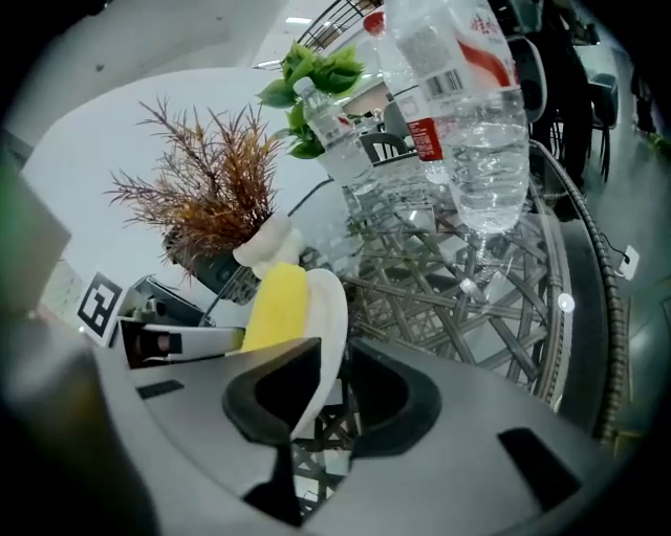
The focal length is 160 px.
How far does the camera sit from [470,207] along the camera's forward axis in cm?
10.6

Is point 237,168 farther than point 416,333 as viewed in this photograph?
Yes

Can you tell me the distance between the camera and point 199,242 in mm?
174

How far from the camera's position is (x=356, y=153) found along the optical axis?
0.243 metres

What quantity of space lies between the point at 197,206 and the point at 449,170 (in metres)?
0.252

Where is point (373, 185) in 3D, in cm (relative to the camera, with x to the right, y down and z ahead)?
(7.6, -15.2, 28.6)

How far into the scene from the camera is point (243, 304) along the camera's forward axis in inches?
11.90

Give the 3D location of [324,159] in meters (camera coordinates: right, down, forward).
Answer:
(-0.024, -0.240, 0.326)

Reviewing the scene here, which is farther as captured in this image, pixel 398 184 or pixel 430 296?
pixel 398 184

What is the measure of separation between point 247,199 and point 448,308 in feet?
0.758

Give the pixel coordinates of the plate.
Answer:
[327, 319]

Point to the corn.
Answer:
(274, 305)

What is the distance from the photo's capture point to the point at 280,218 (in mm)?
226

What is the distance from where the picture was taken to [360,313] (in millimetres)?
152

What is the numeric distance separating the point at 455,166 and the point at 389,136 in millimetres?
1226

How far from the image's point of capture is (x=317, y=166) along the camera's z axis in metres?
2.247

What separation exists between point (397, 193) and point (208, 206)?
276 mm

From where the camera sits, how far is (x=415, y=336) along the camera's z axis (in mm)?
109

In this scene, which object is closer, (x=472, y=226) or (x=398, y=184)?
(x=472, y=226)
